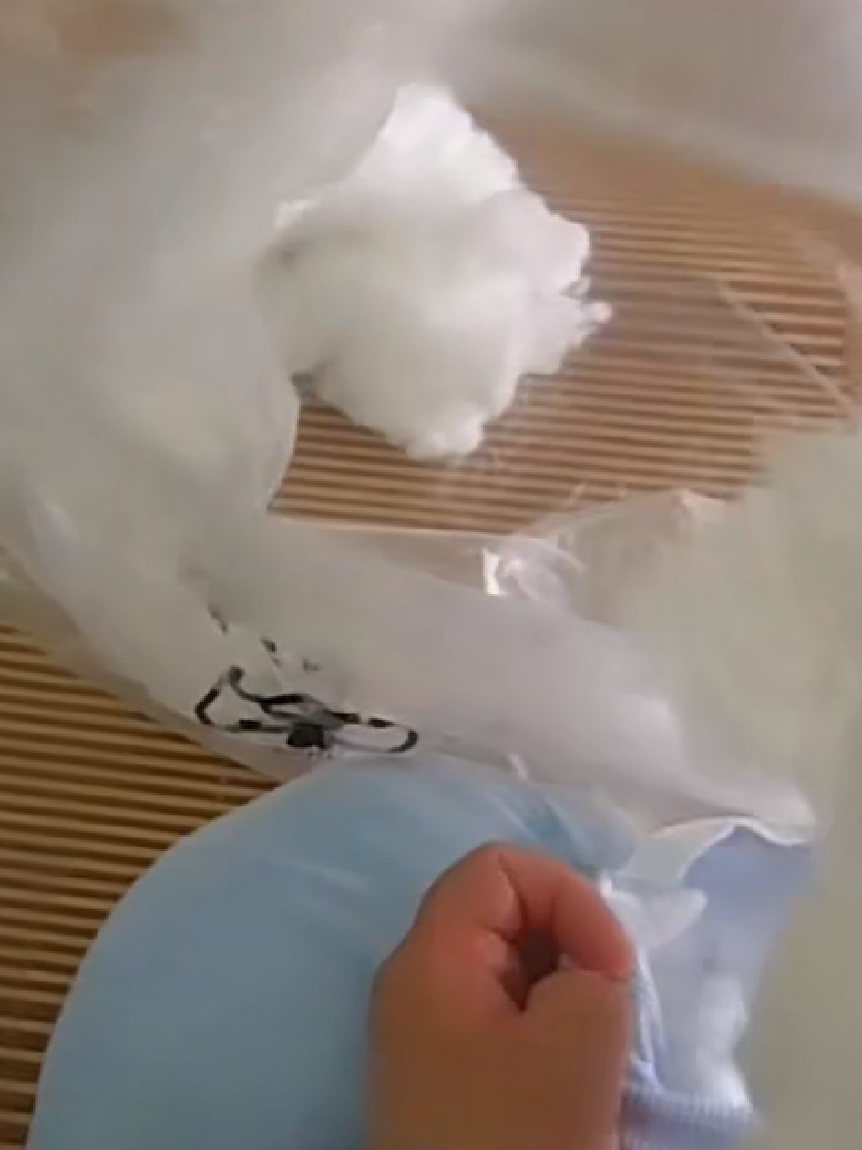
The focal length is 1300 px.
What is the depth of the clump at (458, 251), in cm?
48.1
